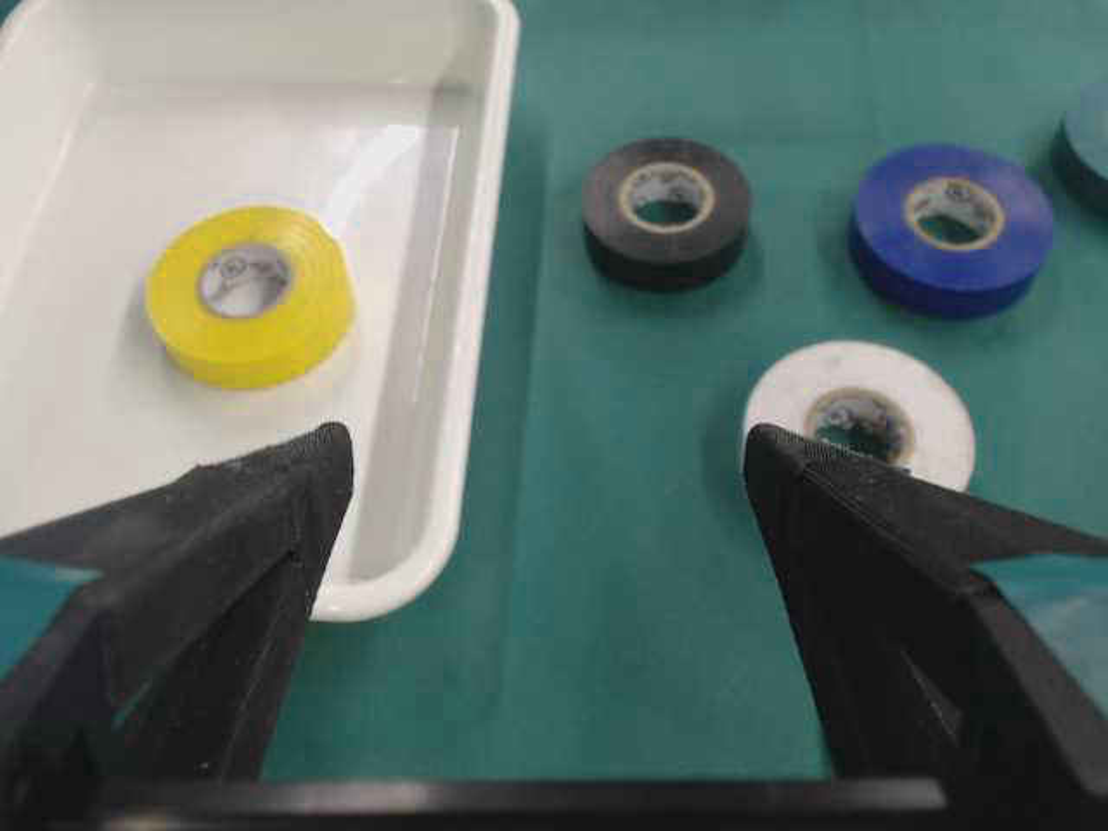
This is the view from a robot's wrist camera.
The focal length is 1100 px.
<question>Would the yellow tape roll located at column 248, row 295 go between two walls 16 cm apart? Yes or no?</question>
<answer>Yes</answer>
<question>width of the blue tape located at column 956, row 281 in cm?</question>
<answer>7.3 cm</answer>
